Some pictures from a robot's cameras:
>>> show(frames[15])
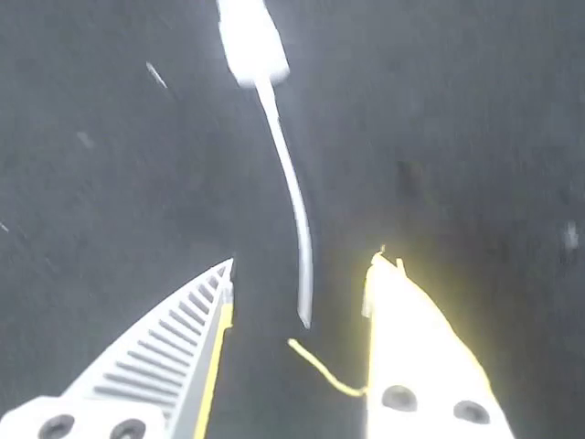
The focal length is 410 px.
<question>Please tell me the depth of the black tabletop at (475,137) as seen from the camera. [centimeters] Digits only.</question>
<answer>18.5</answer>
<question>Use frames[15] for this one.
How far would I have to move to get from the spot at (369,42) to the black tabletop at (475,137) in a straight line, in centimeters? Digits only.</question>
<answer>6.3</answer>
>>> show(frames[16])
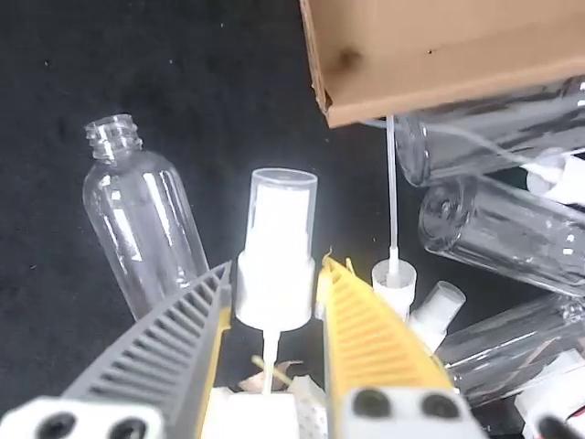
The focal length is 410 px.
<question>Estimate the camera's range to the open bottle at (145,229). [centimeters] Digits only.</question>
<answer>17.4</answer>
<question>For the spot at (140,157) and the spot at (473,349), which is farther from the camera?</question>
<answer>spot at (473,349)</answer>
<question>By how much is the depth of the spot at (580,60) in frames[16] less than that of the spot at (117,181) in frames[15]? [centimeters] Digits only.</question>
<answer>3.5</answer>
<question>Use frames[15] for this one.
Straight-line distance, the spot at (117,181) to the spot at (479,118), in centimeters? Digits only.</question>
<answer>16.2</answer>
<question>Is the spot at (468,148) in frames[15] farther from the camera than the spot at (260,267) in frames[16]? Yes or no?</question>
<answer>yes</answer>
